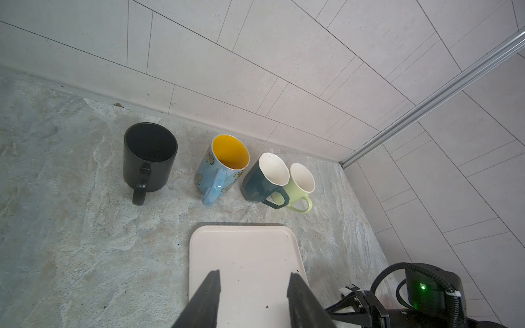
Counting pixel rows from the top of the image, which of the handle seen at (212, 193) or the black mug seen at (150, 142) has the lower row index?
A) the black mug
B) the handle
A) the black mug
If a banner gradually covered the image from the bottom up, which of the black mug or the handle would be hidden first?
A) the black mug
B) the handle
B) the handle
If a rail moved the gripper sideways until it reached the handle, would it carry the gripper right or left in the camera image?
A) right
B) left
B) left
